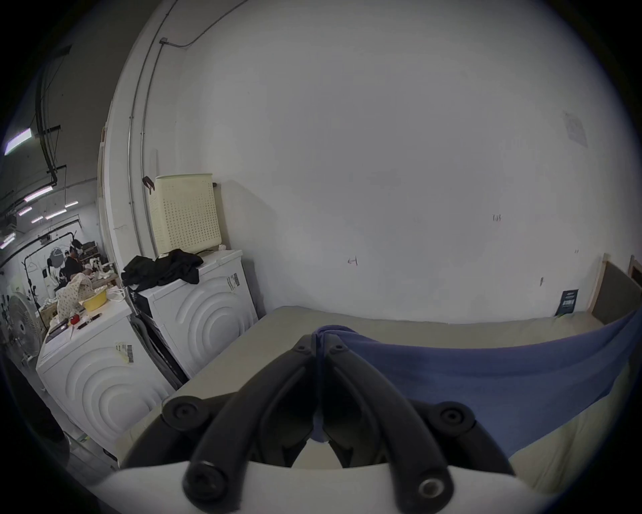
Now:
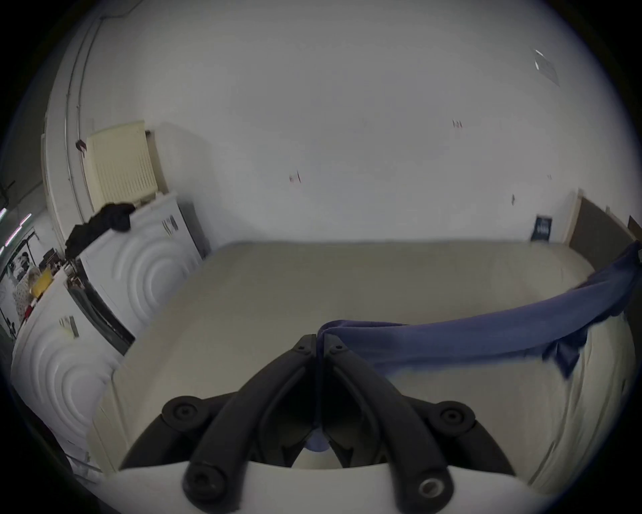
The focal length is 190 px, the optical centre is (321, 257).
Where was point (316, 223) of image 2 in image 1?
[367, 302]
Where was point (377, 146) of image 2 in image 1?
[428, 242]
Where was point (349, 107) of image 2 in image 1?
[407, 205]
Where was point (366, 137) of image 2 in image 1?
[419, 234]
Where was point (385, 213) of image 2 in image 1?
[428, 300]
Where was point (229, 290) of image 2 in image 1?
hidden
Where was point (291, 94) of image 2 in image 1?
[356, 186]
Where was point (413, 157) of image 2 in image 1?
[458, 253]
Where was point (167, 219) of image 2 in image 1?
[231, 275]
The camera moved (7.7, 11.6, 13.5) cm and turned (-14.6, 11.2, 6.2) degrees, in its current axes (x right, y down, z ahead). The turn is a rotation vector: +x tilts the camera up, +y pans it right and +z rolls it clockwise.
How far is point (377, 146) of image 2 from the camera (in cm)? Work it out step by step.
In image 1: (428, 242)
Lens distortion: too large to triangulate
Depth ≈ 58.2 cm
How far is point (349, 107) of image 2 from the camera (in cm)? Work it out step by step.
In image 1: (407, 205)
Lens distortion: too large to triangulate
Depth ≈ 52.2 cm
